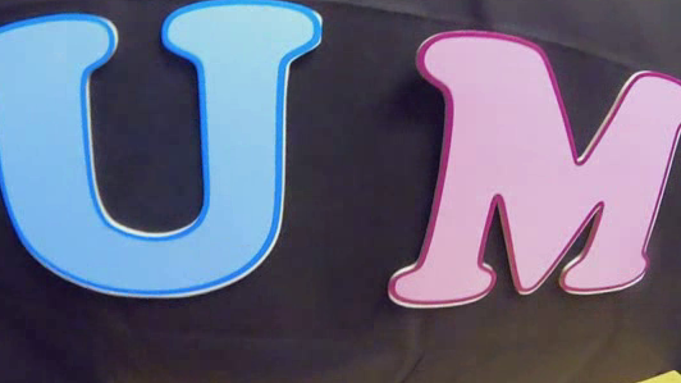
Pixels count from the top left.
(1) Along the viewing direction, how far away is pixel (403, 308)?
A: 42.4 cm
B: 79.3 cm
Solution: A
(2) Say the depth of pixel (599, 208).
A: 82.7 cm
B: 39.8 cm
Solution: B
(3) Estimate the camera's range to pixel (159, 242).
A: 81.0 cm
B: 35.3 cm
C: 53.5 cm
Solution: B
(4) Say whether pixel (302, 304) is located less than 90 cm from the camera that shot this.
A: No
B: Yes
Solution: B
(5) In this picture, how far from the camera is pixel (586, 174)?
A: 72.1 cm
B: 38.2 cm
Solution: B
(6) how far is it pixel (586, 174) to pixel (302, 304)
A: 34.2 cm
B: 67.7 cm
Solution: A
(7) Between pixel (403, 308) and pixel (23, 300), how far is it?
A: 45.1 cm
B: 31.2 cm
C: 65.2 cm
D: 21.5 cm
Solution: A
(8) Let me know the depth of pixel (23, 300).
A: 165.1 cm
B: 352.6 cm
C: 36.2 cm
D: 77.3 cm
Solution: C
